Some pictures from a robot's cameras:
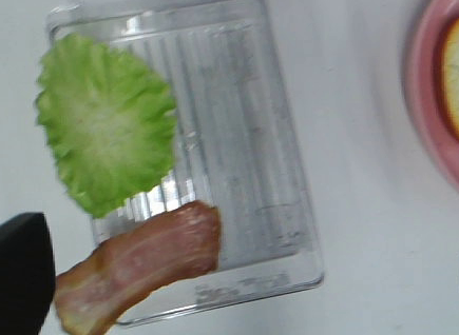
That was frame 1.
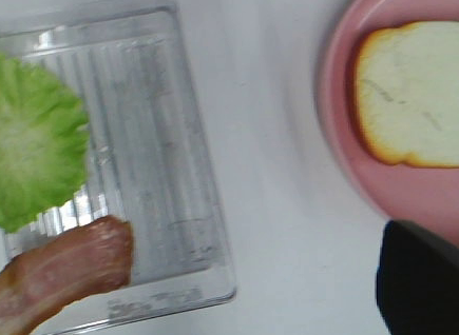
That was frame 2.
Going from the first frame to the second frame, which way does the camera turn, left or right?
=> Right.
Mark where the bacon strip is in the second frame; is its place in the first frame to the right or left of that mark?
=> Right.
